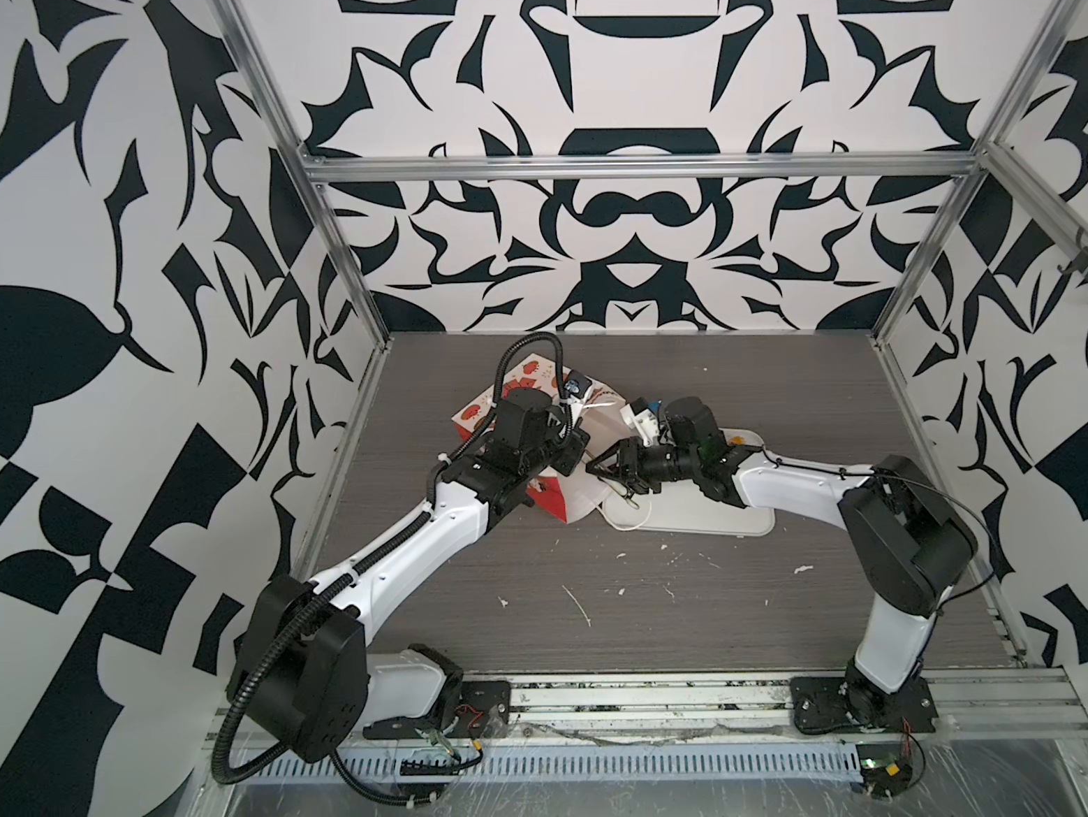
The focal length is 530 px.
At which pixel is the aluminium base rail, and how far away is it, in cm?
(1036, 706), 76.7 cm
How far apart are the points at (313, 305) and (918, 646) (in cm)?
110.8
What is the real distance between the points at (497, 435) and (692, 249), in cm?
66.9
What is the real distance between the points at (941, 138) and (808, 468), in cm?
72.3
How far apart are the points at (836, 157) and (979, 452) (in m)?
0.59
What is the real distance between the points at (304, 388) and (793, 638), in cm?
95.4
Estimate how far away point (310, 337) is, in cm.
100.5
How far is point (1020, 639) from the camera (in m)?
0.86
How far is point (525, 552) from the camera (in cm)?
90.0
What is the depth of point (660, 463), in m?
0.79
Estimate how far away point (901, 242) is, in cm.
109.9
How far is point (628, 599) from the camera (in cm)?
85.7
